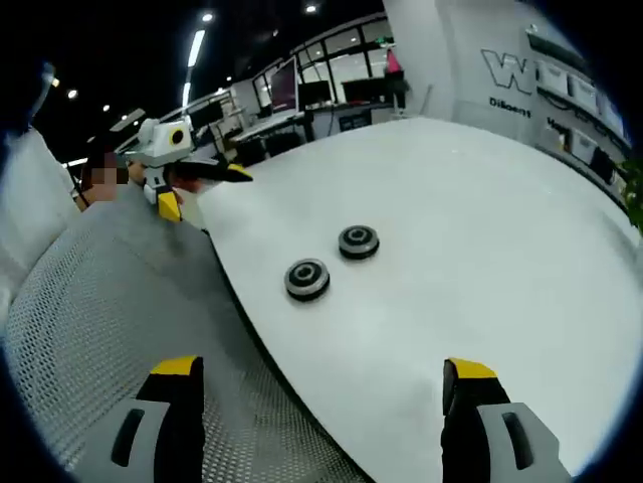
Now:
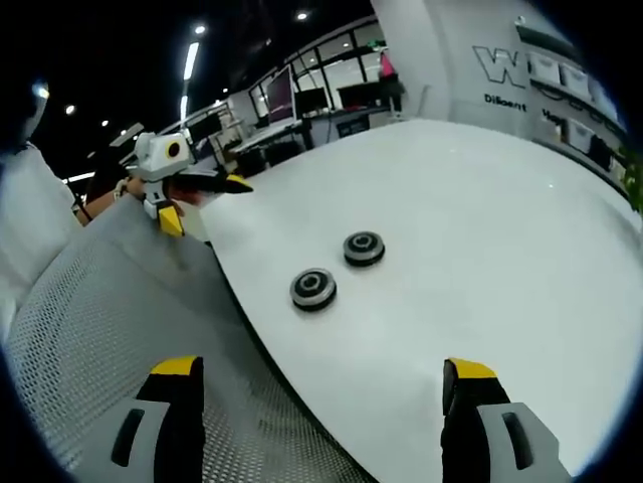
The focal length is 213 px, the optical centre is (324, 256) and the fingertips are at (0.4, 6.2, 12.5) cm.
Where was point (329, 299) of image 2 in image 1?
[323, 289]
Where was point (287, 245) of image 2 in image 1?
[283, 234]
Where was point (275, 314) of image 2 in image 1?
[269, 302]
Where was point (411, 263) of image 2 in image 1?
[406, 259]
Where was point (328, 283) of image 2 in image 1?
[321, 274]
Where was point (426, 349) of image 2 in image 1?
[422, 348]
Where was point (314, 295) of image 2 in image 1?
[308, 285]
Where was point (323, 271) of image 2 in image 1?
[317, 261]
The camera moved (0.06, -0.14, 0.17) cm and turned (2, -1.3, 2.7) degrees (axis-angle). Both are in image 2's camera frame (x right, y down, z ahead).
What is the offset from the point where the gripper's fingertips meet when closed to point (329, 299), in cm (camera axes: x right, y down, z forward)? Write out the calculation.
Same point in image 1: (323, 289)
Lens distortion: small
Corrected for the turn = (323, 289) rotated by (-2, 1.3, -2.7) degrees = (330, 297)
Shift in y = 297 − 299 = -2 px, too small to triangulate
Estimated depth ≈ 18.2 cm
Right of the camera = (x − centre x) × depth / focal length = (329 − 324) × 18.2 / 213 = 0.4 cm
Down from the camera = (y − centre y) × depth / focal length = (299 − 256) × 18.2 / 213 = 3.7 cm
From the fingertips = (right, down, depth) − fingertips = (0.4, 3.7, 18.2) − (0.4, 6.2, 12.5) = (0.0, -2.5, 5.7) cm
Between the fingers? no
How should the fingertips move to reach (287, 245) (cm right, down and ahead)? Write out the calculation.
Same point in image 1: (283, 234)
Lens distortion: small
Corrected for the turn = (283, 234) rotated by (-2, 1.3, -2.7) degrees = (287, 243)
Shift in y = 243 − 245 = -2 px, too small to triangulate
Estimated depth ≈ 27.7 cm
Right of the camera = (x − centre x) × depth / focal length = (287 − 324) × 27.7 / 213 = -4.8 cm
Down from the camera = (y − centre y) × depth / focal length = (245 − 256) × 27.7 / 213 = -1.4 cm
From the fingertips = (right, down, depth) − fingertips = (-4.8, -1.4, 27.7) − (0.4, 6.2, 12.5) = (-5.2, -7.6, 15.2) cm
Between the fingers? no
